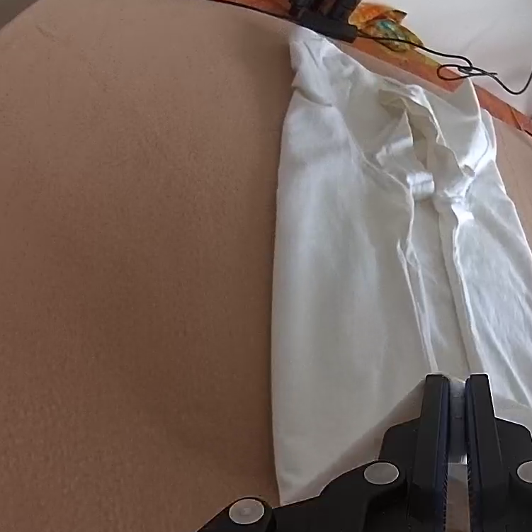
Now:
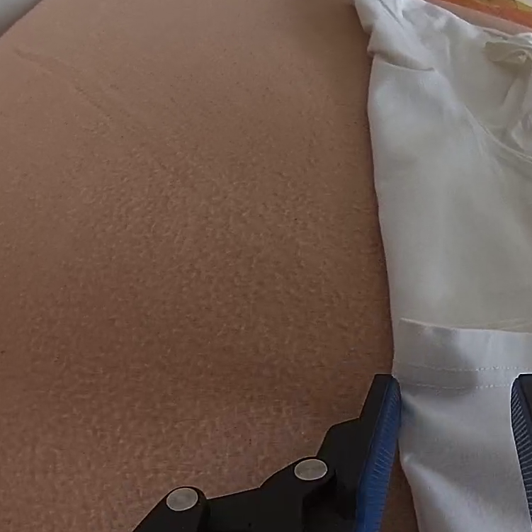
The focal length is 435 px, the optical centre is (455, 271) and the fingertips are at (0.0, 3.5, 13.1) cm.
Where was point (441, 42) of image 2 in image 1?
[345, 85]
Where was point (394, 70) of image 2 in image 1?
[306, 103]
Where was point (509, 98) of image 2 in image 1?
[384, 131]
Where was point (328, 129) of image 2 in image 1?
[252, 137]
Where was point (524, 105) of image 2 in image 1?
[391, 136]
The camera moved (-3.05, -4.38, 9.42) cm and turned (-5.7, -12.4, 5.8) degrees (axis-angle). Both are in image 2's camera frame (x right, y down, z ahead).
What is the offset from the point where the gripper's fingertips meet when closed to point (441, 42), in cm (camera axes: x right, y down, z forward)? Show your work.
Same point in image 1: (345, 85)
Lens distortion: too large to triangulate
Depth by eye ≈ 25.0 cm
Right of the camera ≈ -0.9 cm
Down from the camera ≈ -14.6 cm
From the fingertips = (right, down, depth) - fingertips = (-0.9, -14.6, 25.0) - (0.0, 3.5, 13.1) = (-0.9, -18.1, 11.9) cm
Is that point where the fingertips would close? no
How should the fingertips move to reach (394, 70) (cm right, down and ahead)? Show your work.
Same point in image 1: (306, 103)
Lens distortion: too large to triangulate
Depth by eye ≈ 21.3 cm
Right of the camera ≈ -3.2 cm
Down from the camera ≈ -10.7 cm
From the fingertips = (right, down, depth) - fingertips = (-3.2, -10.7, 21.3) - (0.0, 3.5, 13.1) = (-3.2, -14.2, 8.2) cm
Is that point where the fingertips would close? no
